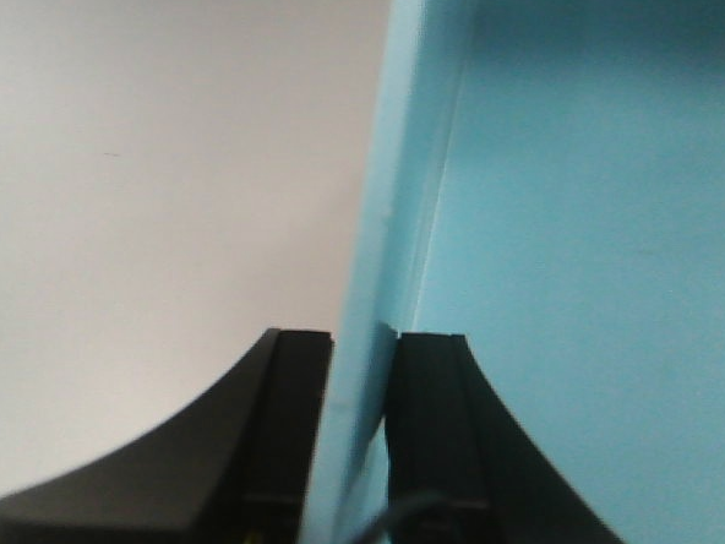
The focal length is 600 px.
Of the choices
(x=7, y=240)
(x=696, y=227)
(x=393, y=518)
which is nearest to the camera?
(x=393, y=518)

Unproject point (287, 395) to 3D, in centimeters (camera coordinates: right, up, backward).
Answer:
(-1.2, -1.9, -9.4)

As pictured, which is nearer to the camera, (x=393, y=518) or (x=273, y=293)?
(x=393, y=518)

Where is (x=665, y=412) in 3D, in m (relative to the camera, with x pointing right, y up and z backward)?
(0.093, -0.043, -0.190)

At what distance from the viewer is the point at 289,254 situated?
0.25 m

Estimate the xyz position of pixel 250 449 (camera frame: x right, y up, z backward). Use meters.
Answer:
(-0.015, -0.024, -0.082)

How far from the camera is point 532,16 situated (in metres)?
0.19

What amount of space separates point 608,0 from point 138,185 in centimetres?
17.8

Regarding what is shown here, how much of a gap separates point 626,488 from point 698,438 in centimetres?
2.7

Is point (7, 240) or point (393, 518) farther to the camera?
point (7, 240)

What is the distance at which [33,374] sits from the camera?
0.24 metres

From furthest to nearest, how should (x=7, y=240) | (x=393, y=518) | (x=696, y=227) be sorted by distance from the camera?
(x=7, y=240) > (x=696, y=227) > (x=393, y=518)

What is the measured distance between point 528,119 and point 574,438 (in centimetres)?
10.2

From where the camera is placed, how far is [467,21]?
181mm

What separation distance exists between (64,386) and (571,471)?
7.49 inches

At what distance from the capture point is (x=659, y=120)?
0.18 m

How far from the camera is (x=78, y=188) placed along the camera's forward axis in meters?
0.23

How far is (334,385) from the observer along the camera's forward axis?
0.09 metres

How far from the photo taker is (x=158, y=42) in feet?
0.78

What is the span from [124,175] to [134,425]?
0.10 metres

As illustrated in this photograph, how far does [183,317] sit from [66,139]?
8.4cm

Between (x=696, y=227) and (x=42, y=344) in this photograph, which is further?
(x=42, y=344)

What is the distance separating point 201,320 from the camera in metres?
0.24
